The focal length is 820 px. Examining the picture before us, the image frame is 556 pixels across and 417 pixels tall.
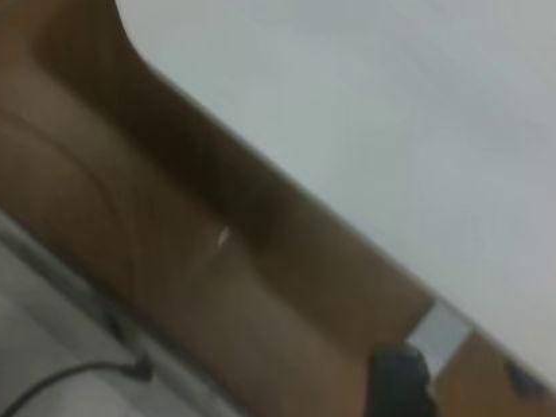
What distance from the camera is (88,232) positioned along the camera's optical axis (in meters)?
1.221

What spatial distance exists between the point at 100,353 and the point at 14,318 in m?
0.073

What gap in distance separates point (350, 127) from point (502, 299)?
0.321ft

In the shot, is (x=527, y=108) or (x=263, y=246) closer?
(x=527, y=108)

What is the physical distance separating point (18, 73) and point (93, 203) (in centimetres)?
23.8

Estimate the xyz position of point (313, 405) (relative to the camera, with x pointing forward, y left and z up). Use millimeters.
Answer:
(1158, -49, -275)

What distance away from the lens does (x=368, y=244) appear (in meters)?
0.354

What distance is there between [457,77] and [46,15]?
1034mm

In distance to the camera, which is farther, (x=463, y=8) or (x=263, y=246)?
(x=263, y=246)

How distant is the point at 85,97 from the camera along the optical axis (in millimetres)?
1244

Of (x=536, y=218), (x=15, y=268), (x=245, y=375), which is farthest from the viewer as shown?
(x=245, y=375)

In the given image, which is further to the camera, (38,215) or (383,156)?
(38,215)

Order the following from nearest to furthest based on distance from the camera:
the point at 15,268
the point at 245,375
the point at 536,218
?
the point at 536,218, the point at 15,268, the point at 245,375

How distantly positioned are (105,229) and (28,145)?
0.577 ft

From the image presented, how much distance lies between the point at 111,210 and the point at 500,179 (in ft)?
3.065

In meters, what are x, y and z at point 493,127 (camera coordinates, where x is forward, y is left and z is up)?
(0.356, -0.094, 0.036)

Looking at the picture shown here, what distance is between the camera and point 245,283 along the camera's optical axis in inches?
46.94

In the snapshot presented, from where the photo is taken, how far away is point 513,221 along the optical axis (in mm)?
351

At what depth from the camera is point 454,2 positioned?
362 mm

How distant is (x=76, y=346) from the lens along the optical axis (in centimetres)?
65.5

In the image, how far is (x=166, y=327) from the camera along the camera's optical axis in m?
1.197

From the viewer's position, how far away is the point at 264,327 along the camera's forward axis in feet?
3.877

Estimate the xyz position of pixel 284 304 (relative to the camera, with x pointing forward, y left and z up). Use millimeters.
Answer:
(1182, -10, -138)
